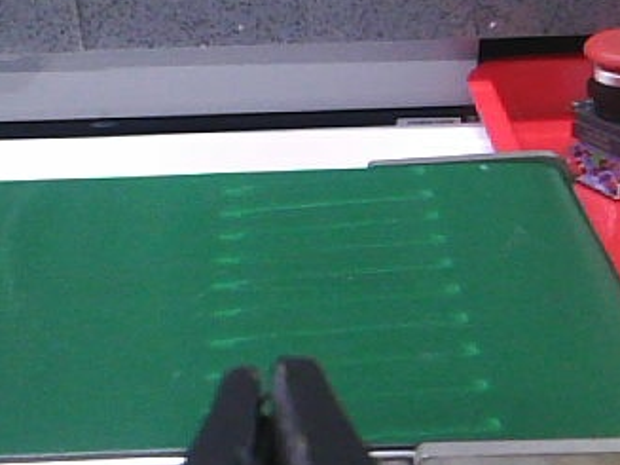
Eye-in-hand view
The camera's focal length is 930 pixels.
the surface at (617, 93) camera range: 18 in
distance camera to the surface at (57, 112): 22 in
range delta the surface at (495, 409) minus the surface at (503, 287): -2 in
